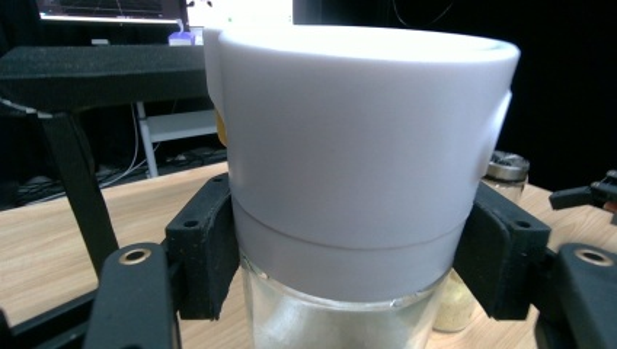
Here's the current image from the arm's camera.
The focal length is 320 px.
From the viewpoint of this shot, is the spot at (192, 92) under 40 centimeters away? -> yes
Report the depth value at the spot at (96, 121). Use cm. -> about 178.9 centimeters
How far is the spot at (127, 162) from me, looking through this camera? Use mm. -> about 1950 millimeters
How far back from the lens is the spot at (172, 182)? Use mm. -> about 517 millimeters
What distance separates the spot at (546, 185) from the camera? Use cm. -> about 111.1 centimeters
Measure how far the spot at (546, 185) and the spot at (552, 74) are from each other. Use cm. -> about 37.8 centimeters
